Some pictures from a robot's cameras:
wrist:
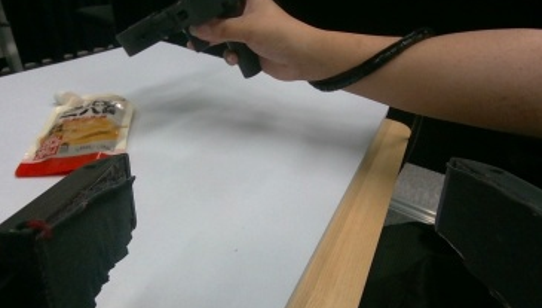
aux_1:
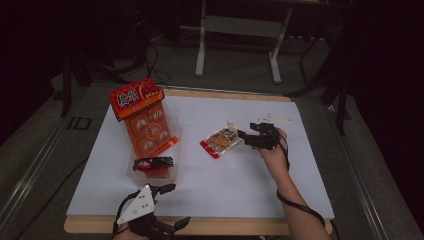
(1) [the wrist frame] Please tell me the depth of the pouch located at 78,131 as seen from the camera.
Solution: 32.3 centimetres
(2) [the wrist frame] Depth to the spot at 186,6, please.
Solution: 29.9 centimetres
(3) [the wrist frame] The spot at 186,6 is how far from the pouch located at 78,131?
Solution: 16.8 centimetres
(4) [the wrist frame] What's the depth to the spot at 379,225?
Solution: 32.2 centimetres
